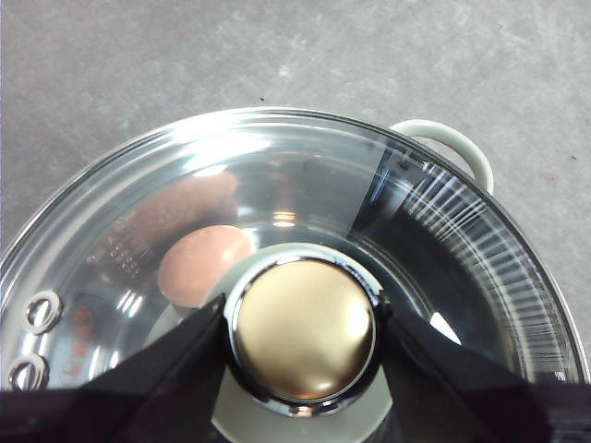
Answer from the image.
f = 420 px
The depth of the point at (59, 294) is 18.2 cm.
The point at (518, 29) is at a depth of 46.6 cm.
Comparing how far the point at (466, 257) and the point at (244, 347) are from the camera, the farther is the point at (466, 257).
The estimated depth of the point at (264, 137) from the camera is 21.9 cm.
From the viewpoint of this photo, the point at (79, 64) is 39.2 cm away.
